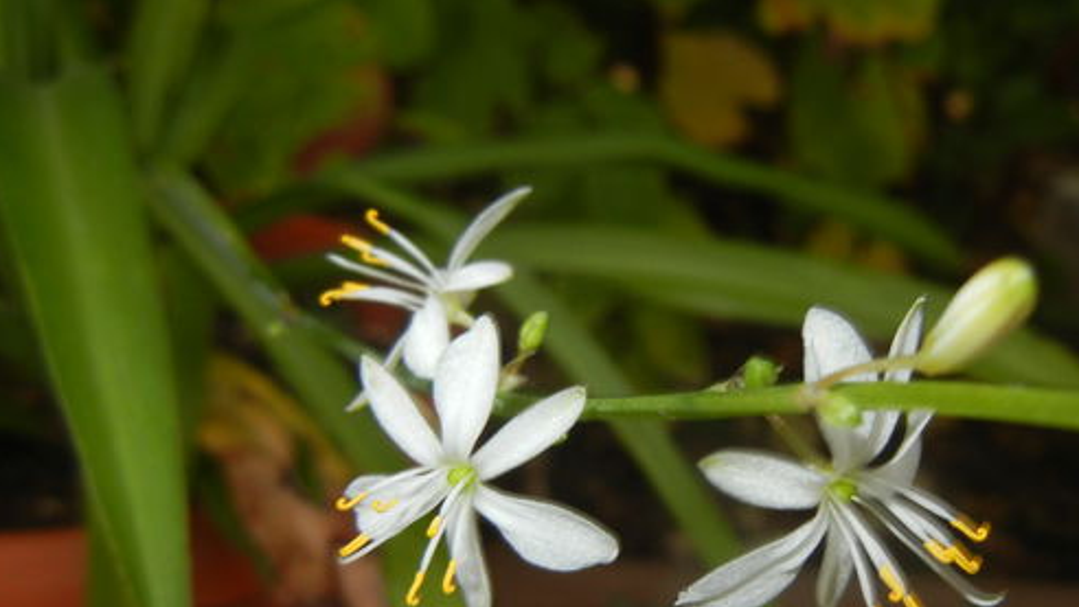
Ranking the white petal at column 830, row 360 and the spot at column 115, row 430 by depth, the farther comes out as the spot at column 115, row 430.
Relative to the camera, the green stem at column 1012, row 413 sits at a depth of 16 cm.
